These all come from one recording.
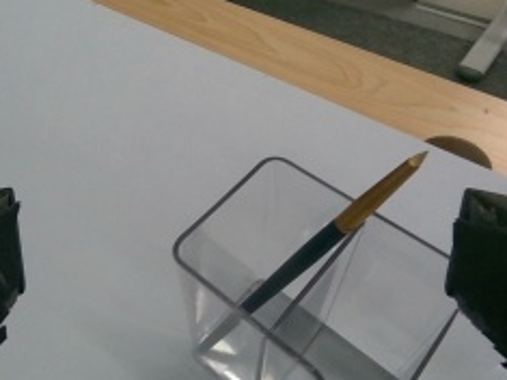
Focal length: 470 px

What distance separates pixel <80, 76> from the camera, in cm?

37.3

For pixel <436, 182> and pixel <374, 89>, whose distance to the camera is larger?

pixel <374, 89>

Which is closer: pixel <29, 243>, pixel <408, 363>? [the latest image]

pixel <408, 363>

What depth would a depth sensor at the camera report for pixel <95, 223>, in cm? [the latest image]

28.5

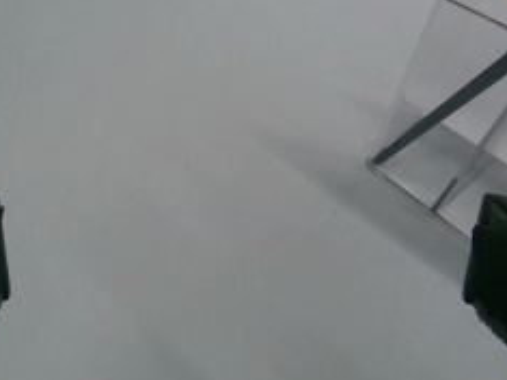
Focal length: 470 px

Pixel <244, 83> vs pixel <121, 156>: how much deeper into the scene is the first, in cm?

4.2

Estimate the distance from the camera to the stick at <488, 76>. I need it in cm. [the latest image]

18.6

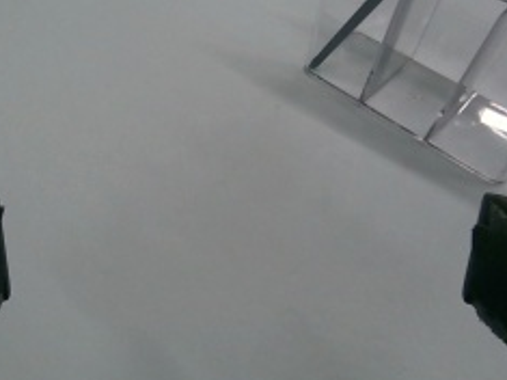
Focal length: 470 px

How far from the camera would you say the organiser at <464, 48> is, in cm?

22.3

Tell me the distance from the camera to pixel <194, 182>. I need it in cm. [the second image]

24.7

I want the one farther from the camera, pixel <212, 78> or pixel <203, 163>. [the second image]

pixel <212, 78>

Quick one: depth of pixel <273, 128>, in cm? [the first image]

34.2

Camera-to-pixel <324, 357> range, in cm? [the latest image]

19.6

